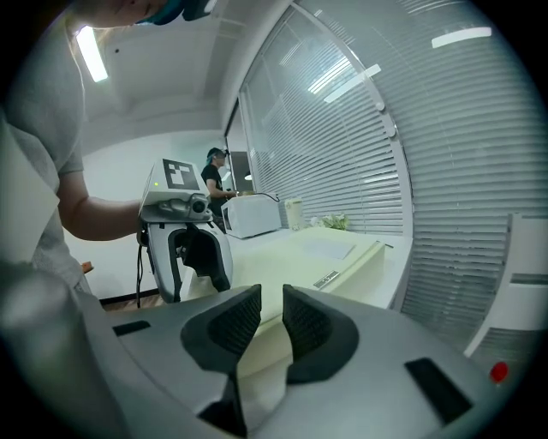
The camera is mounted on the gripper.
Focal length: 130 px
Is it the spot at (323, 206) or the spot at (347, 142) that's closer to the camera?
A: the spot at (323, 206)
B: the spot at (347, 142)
B
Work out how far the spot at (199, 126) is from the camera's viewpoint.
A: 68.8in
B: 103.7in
A
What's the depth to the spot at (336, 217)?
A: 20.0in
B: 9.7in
A
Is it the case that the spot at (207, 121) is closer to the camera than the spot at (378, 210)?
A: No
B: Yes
A
